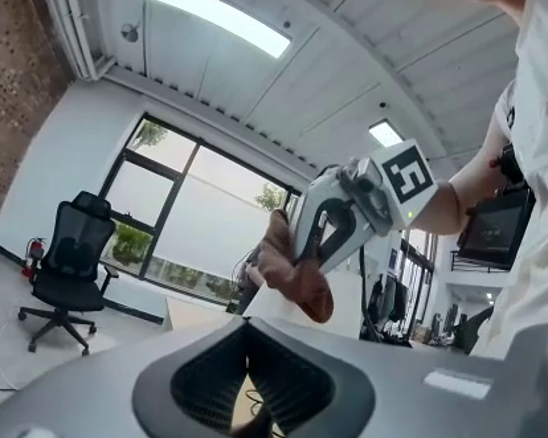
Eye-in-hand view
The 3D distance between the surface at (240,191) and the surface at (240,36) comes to 212.6 cm.
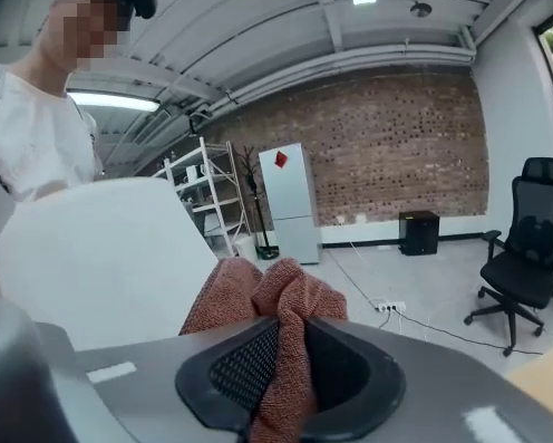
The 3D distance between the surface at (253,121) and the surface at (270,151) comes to 103.9 cm.
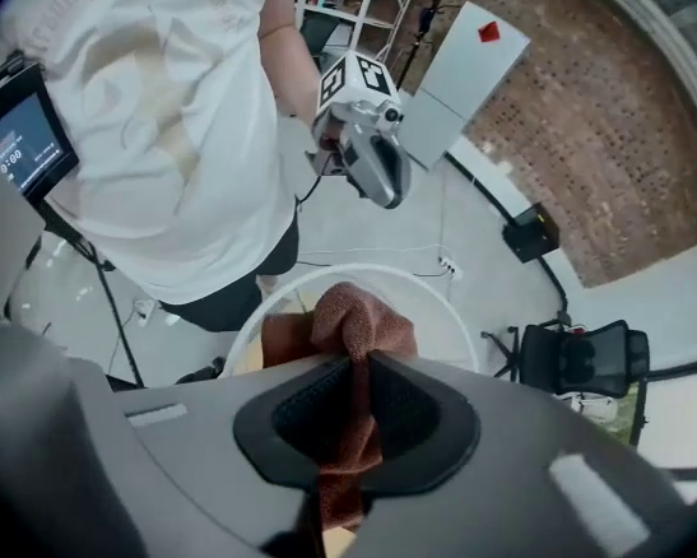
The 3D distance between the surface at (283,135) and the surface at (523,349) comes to 260.5 cm.
